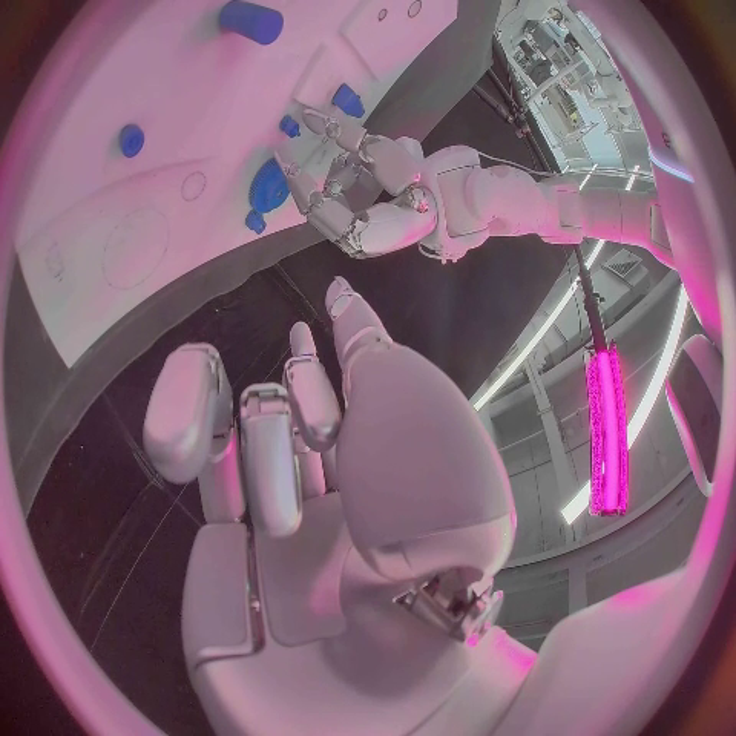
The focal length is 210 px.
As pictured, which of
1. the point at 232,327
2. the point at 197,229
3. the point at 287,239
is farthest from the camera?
the point at 232,327

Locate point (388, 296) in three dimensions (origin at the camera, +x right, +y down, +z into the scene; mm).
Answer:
(132, -264, 938)

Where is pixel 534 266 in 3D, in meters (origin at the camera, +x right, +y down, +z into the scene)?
(0.795, -0.372, 0.705)

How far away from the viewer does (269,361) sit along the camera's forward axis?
0.777 m

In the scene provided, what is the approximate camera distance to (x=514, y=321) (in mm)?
869

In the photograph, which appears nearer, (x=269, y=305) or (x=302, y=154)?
(x=302, y=154)

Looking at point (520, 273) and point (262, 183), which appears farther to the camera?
point (520, 273)

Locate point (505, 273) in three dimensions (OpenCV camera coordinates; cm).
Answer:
(65.2, -33.8, 76.2)

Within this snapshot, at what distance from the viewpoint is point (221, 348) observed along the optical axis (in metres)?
0.652

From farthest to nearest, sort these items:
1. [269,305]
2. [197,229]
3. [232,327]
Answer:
1. [269,305]
2. [232,327]
3. [197,229]

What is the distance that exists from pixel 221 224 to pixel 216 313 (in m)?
0.647

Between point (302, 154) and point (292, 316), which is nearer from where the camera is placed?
point (302, 154)

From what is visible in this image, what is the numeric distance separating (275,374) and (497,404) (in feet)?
9.372

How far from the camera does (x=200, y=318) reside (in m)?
0.618

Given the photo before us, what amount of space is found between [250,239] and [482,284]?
36.25 inches

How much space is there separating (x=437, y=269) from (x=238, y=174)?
84.2 centimetres

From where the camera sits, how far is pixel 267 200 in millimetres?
187

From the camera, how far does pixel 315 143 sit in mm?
196

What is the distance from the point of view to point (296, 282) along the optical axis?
1.008 m

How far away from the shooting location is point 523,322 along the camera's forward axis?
85.6cm

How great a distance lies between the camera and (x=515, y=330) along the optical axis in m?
0.891

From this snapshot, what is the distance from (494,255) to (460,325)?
1.049ft

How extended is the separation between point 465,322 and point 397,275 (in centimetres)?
38.5
